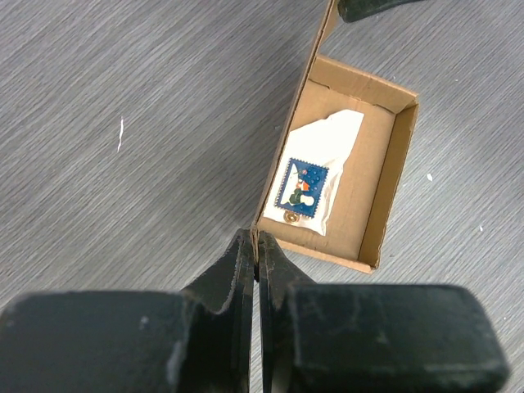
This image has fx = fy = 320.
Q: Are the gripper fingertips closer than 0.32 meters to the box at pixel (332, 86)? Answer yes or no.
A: Yes
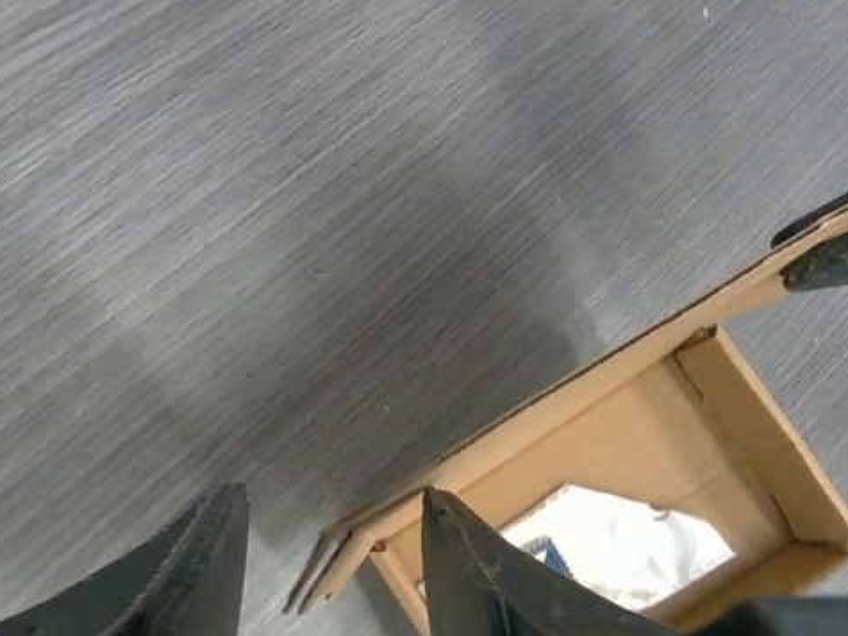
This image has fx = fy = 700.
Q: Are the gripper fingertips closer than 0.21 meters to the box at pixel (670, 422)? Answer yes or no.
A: Yes
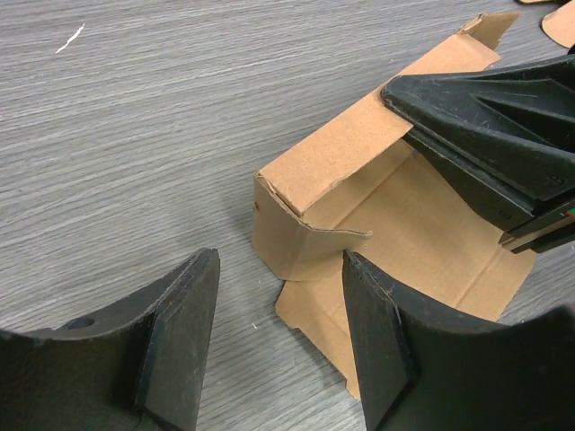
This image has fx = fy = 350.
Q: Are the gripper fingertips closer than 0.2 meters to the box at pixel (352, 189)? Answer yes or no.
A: Yes
